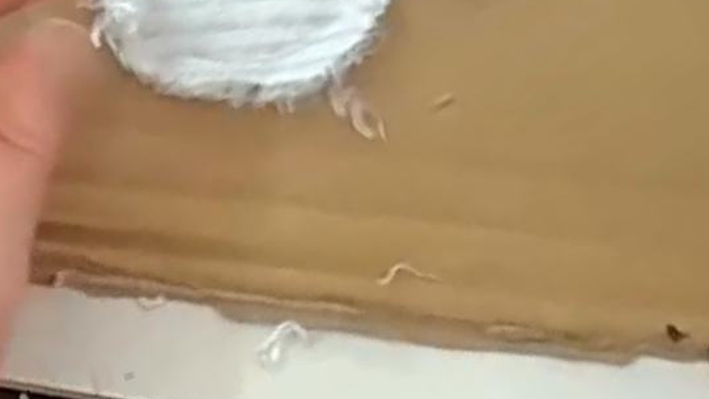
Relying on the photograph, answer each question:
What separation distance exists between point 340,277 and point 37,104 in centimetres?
8.6

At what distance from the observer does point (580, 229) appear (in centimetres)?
25.8

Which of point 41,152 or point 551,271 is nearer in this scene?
point 41,152

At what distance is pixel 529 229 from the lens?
257mm

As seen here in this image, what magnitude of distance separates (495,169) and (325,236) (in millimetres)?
45

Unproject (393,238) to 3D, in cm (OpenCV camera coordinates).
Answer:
(0.9, 0.9, 25.3)

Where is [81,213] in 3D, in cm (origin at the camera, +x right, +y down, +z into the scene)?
(-6.5, 0.3, 24.7)

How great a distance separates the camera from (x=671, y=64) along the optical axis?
0.273 m

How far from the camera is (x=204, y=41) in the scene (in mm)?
257

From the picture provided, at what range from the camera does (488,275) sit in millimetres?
253

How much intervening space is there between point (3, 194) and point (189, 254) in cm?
6.4

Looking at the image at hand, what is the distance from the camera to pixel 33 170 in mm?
197

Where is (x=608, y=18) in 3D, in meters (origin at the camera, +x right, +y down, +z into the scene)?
(0.066, -0.047, 0.277)

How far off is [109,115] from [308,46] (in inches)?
2.06

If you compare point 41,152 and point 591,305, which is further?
point 591,305

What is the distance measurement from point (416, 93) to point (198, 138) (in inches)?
2.20

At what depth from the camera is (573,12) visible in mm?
277

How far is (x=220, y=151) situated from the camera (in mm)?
253

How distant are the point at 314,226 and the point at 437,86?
0.048 meters

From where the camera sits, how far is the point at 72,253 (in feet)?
0.799

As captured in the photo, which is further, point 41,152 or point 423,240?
point 423,240
